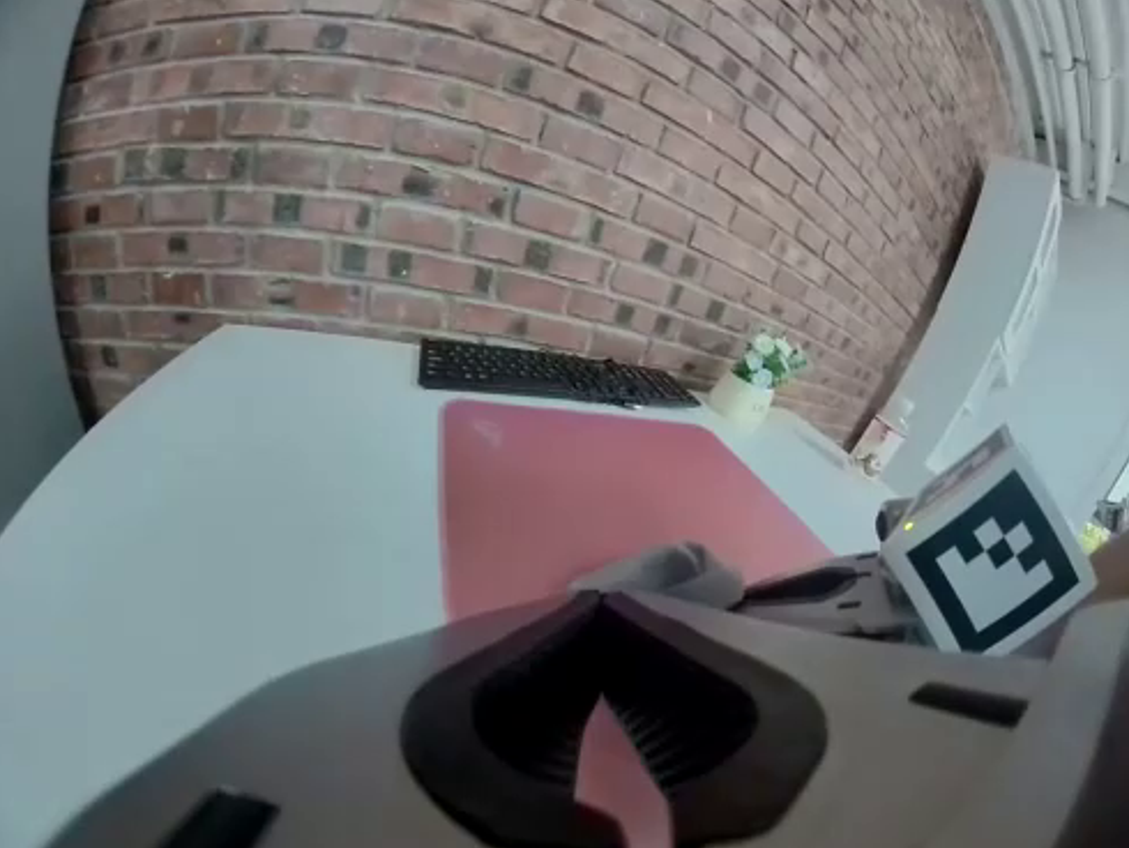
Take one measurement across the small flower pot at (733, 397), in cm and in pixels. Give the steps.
True span: about 11.7 cm
Edges: (712, 387), (766, 414)
Apparent span = sqrt((766 - 712)^2 + (414 - 387)^2) = 60 px
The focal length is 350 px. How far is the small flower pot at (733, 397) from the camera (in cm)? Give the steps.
Depth = focal length * true span / apparent span = 350 * 11.7 / 60 = 68.2 cm
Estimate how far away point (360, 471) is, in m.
0.242
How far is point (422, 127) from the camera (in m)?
0.334
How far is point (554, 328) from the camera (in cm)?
56.2
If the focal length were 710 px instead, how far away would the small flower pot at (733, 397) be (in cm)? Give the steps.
Depth = focal length * true span / apparent span = 710 * 11.7 / 60 = 138.4 cm
